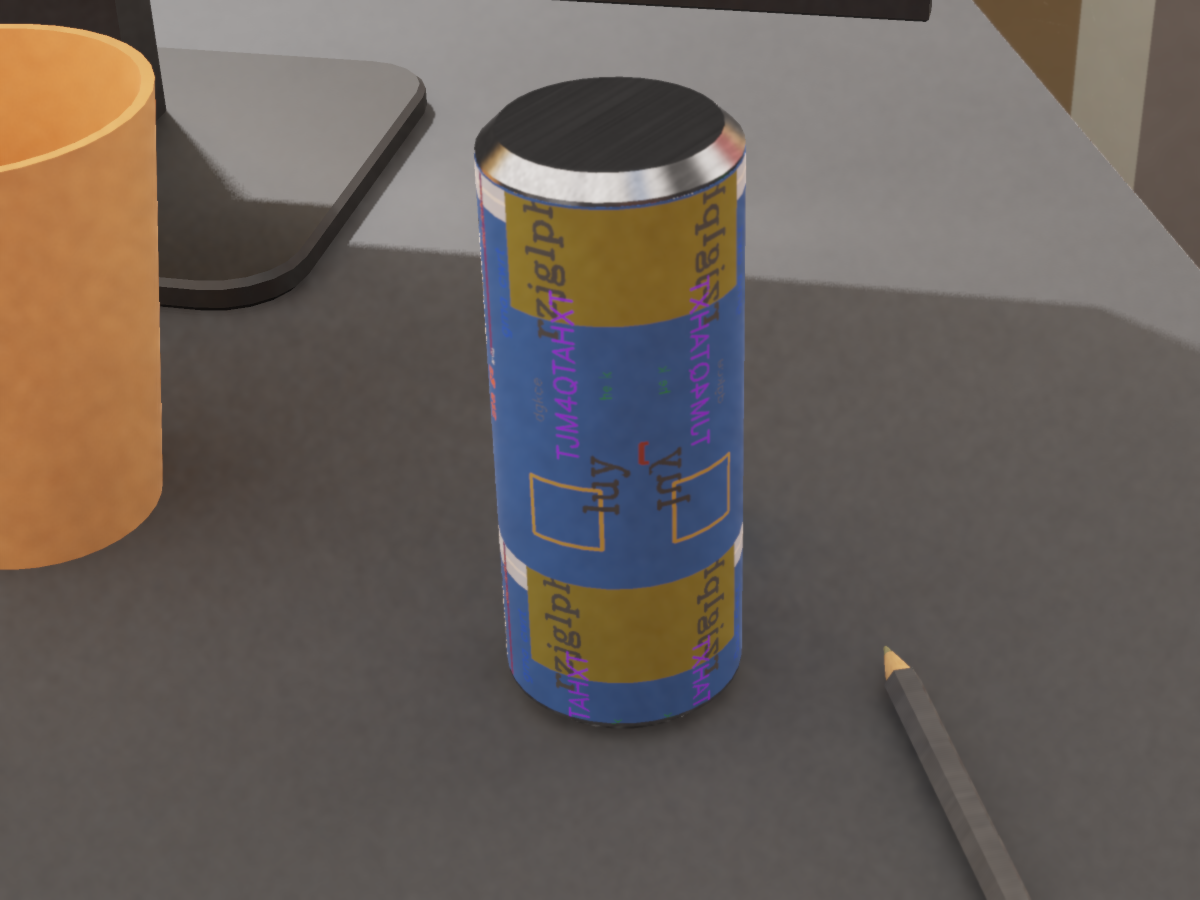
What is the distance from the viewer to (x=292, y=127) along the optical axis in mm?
719

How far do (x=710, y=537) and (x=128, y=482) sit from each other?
16.3cm

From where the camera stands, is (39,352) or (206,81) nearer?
(39,352)

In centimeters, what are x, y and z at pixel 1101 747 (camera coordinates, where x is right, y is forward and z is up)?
(10.8, 46.1, -6.4)

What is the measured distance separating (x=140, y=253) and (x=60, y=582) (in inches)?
3.31

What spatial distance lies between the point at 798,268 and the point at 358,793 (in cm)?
25.5

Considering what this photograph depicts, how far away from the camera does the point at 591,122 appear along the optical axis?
1.369 ft

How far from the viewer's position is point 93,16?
692 millimetres

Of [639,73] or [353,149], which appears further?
[639,73]

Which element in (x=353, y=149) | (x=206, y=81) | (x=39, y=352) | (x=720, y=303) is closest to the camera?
(x=720, y=303)

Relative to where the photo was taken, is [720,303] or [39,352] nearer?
[720,303]

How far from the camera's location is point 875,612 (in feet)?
1.651

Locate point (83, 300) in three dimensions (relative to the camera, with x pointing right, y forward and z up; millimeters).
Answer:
(-118, 491, 34)

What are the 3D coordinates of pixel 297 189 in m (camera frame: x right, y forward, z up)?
(-0.096, 0.679, 0.082)

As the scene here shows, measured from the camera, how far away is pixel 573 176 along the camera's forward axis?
39.9cm

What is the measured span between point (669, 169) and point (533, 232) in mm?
28

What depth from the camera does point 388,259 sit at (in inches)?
25.96

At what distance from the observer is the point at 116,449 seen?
1.712 ft

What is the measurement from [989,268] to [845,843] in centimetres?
25.4

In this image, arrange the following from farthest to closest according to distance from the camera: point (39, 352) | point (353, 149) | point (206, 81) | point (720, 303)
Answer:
point (206, 81) → point (353, 149) → point (39, 352) → point (720, 303)

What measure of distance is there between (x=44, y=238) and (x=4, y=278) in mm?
13

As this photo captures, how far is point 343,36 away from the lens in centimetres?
81.2

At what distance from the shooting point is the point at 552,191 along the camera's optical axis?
15.72 inches
